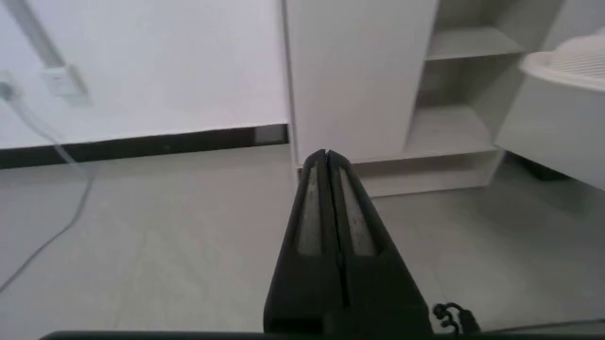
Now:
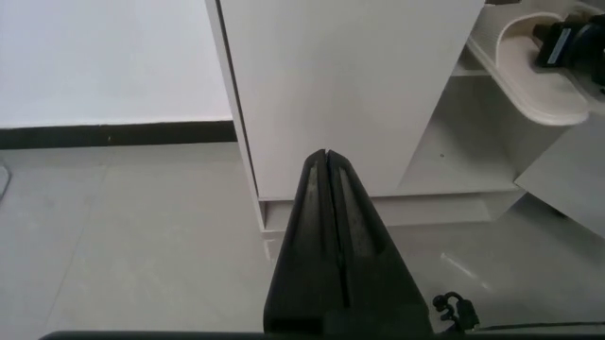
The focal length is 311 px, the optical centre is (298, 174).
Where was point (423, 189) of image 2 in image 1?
[422, 151]
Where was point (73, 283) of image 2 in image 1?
[151, 250]
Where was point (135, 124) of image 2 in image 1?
[190, 132]
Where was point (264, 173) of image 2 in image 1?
[304, 140]
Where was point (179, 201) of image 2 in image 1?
[228, 188]
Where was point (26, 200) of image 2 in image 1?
[106, 196]
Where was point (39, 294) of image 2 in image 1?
[125, 259]
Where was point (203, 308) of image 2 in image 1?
[259, 260]
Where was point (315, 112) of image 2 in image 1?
[340, 85]
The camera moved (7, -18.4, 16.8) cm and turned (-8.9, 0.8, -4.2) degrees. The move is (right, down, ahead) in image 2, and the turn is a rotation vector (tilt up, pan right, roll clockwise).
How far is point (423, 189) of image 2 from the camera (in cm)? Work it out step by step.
In image 1: (422, 151)
Lens distortion: small
Corrected for the turn = (422, 151) rotated by (8.9, -0.8, 4.2) degrees = (423, 111)
Disparity in y = 111 - 189 = -78 px
Pixels from centre = 111 - 174 = -63 px
Depth = (focal length * move down - pixels from centre * move ahead) / disparity = (311 * (-18.4) - (-63) * 16.8) / (-78) = (-5722.4 - (-1058.4)) / (-78) = -4664 / (-78) = 59.8 cm
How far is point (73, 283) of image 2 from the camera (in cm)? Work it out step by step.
In image 1: (151, 250)
Lens distortion: small
Corrected for the turn = (151, 250) rotated by (8.9, -0.8, 4.2) degrees = (146, 190)
Disparity in y = 190 - 283 = -93 px
Pixels from centre = 190 - 174 = 16 px
Depth = (focal length * move down - pixels from centre * move ahead) / disparity = (311 * (-18.4) - 16 * 16.8) / (-93) = (-5722.4 - 268.8) / (-93) = -5991.2 / (-93) = 64.4 cm
